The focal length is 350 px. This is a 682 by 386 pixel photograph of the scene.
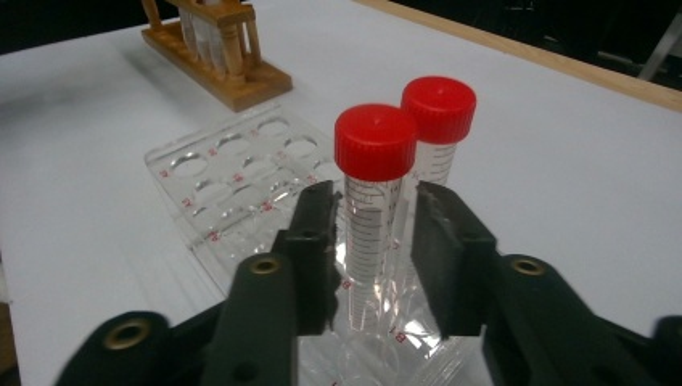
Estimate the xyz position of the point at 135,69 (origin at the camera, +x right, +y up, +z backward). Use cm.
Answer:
(-23.4, 14.0, -39.7)

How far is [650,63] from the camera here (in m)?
1.306

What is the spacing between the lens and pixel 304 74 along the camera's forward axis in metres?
0.383

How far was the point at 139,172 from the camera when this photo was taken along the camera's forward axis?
0.883ft

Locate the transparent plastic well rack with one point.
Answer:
[234, 188]

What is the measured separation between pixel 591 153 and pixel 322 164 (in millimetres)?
239

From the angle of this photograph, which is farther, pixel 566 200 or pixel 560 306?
pixel 566 200

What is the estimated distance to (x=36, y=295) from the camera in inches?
7.70

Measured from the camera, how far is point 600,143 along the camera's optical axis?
288mm

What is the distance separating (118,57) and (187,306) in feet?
1.228

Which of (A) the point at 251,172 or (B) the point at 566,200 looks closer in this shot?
(A) the point at 251,172

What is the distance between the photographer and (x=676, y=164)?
267 mm

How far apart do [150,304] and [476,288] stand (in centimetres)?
18.2

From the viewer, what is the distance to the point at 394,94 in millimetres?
351

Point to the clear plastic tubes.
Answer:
(370, 234)

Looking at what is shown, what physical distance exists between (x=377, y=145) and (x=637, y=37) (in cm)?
227.3

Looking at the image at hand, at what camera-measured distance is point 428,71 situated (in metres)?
0.386

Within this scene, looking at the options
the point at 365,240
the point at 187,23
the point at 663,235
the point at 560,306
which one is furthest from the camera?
the point at 187,23

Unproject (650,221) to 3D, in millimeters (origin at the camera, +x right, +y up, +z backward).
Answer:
(203, -19, -228)
